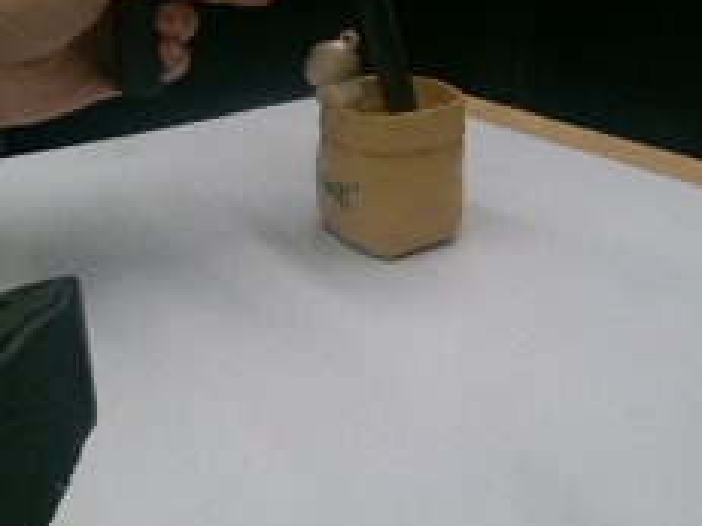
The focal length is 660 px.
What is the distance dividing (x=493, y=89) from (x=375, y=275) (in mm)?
1277

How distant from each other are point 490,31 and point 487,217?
1.169 m

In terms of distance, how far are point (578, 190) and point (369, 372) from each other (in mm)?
227

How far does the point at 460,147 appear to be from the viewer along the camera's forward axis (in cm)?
33.2

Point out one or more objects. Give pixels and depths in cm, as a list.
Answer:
- holder (390,168): 31.8 cm
- dark handle (378,34): 31.6 cm

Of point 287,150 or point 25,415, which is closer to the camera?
point 25,415

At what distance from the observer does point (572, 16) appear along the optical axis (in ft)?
4.630

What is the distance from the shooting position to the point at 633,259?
335 mm

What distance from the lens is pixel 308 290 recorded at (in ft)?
1.043

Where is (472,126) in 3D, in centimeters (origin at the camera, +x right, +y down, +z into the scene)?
(10.0, -11.2, 54.1)

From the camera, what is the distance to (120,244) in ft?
1.205

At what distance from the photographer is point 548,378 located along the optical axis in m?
0.254

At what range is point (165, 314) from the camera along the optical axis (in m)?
0.303

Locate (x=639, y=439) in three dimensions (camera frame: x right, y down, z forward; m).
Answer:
(0.098, 0.060, 0.224)

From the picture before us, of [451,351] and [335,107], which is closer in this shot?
[451,351]

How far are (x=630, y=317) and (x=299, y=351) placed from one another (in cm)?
14.5

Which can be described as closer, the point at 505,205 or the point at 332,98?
the point at 332,98

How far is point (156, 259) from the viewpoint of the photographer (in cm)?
34.9
